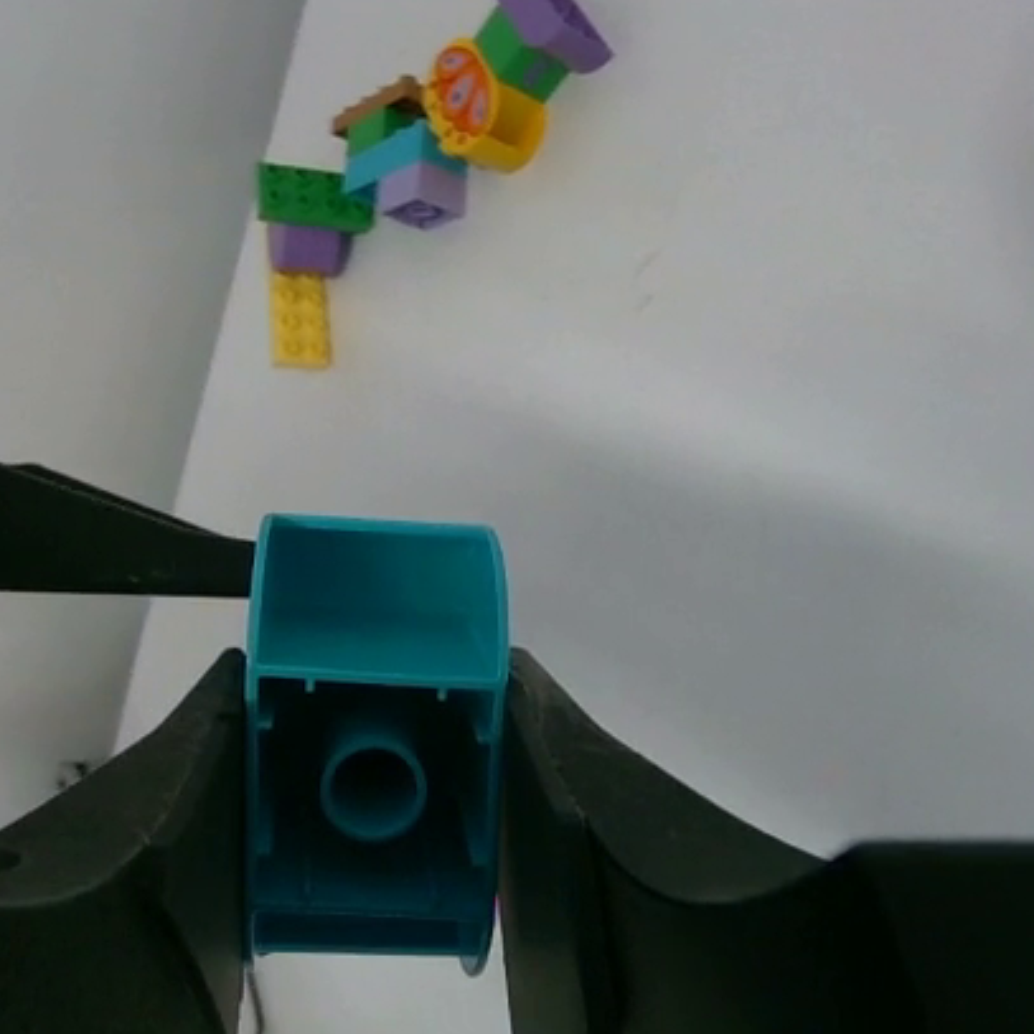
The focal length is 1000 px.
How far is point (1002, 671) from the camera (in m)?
0.282
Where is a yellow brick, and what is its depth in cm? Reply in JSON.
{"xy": [301, 321], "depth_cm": 56.7}
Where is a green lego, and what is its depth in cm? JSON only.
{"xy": [519, 67], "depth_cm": 43.6}
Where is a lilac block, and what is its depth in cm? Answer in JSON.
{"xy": [301, 250], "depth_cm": 55.3}
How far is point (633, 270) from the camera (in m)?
0.406
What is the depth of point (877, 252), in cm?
32.5
